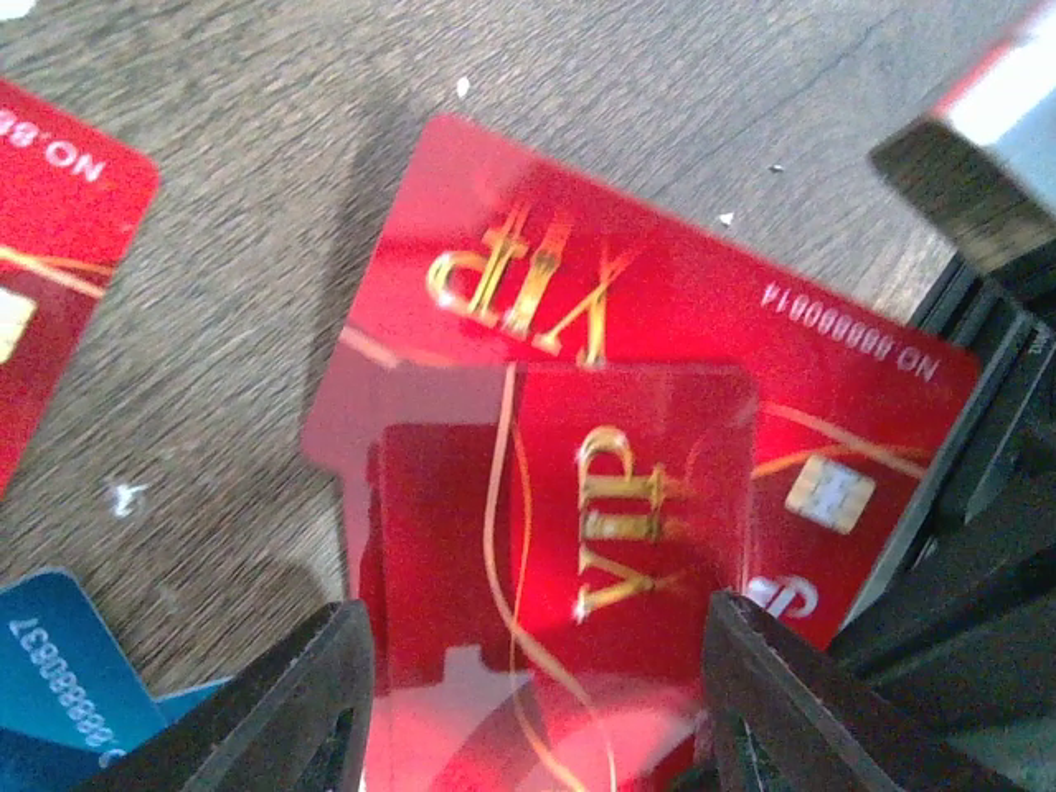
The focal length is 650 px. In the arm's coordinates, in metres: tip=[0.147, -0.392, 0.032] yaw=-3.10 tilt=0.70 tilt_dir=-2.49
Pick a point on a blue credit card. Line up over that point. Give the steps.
Blue credit card: at (71, 692)
Going straight down, the gripper lands at: (527, 630)
Error right in the image ≈ -0.057 m
Error up in the image ≈ -0.002 m
Image right, in the arm's axes = (cos(yaw), sin(yaw)) = (cos(-3.10), sin(-3.10)) = (-0.999, -0.042)
Image up, in the arm's axes = (-sin(yaw), cos(yaw)) = (0.042, -0.999)
Move = error right * image right + error up * image up = -0.057 * (-0.999, -0.042) + (-0.002) * (0.042, -0.999) = (0.057, 0.004) m
New position = tip + move = (0.147, -0.392) + (0.057, 0.004) = (0.204, -0.388) m
Distance to move = sqrt(0.057^2 + 0.004^2) = 0.057 m
Lined up already (within 0.02 m)? 0.057 >= 0.02, so no
